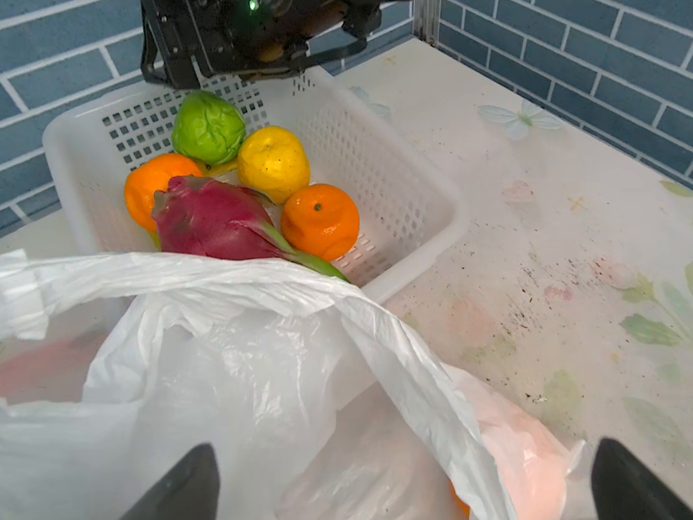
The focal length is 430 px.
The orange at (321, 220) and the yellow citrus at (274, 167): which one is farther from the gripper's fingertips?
The yellow citrus.

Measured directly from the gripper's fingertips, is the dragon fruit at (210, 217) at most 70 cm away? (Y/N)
Y.

